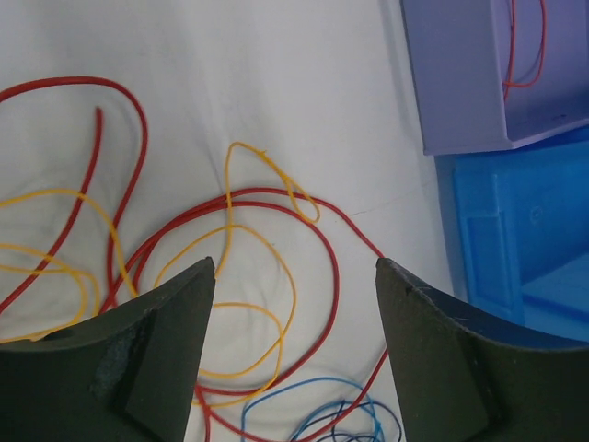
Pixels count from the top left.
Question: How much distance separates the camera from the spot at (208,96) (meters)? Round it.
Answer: 0.21

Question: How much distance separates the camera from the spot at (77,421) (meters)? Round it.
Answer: 0.06

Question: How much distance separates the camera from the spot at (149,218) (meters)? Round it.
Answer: 0.21

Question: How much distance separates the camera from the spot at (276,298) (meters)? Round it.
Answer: 0.24

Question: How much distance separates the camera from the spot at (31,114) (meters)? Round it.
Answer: 0.18

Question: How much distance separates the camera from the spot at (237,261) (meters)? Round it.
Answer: 0.23

